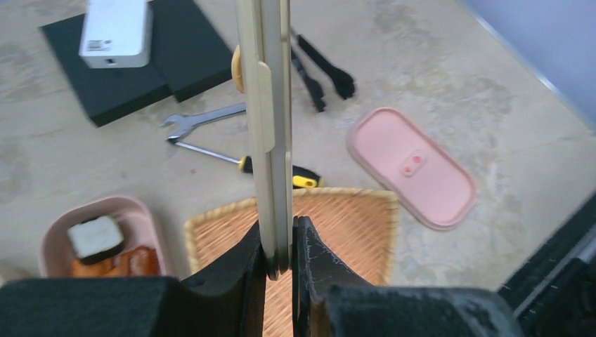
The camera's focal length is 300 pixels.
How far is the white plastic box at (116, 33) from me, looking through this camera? 0.375 m
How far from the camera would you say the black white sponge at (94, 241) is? 0.294 m
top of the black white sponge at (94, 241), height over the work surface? 0.043 m
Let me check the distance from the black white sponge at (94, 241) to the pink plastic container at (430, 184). 0.393 m
